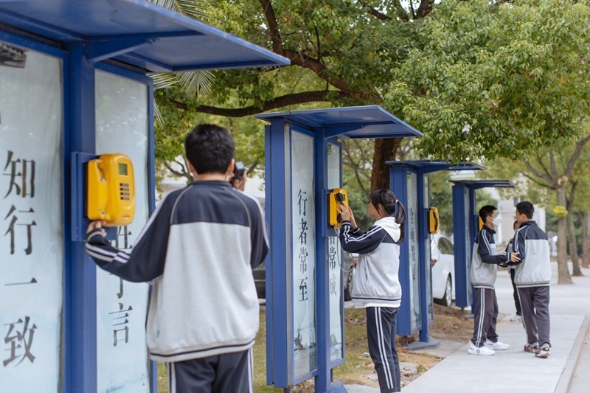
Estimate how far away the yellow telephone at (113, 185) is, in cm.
372.5
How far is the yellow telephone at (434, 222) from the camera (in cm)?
1030.5
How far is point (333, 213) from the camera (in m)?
6.641
